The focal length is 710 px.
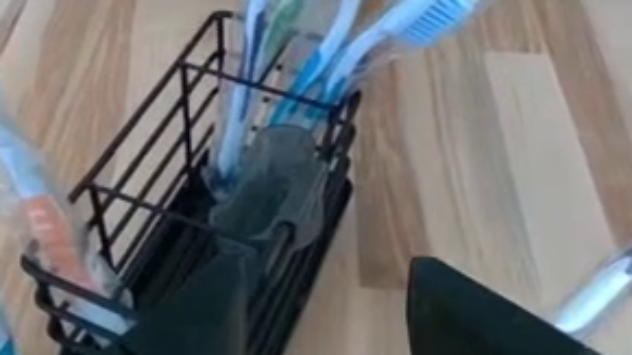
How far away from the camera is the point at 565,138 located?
16.49 inches

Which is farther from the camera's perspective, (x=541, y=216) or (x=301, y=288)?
(x=541, y=216)

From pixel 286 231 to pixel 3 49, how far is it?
0.279 meters

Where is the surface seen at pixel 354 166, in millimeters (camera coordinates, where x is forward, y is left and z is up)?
(391, -20, 6)

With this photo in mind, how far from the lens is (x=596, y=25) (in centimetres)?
49.3

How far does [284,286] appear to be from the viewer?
27.2cm

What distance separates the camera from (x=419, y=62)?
1.490ft

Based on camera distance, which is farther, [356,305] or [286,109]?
[356,305]

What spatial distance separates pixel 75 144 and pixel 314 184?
18.2 centimetres

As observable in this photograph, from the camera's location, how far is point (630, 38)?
1.594 feet

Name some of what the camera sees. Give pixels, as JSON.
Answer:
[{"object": "station", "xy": [216, 194]}]

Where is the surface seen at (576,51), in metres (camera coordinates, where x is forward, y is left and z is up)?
(0.472, -0.168, 0.082)

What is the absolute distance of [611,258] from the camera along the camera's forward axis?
14.36 inches

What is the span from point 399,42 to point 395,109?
194 mm

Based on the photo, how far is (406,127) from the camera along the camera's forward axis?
41.5 cm

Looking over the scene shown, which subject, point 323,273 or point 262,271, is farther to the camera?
point 323,273

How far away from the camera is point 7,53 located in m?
0.431
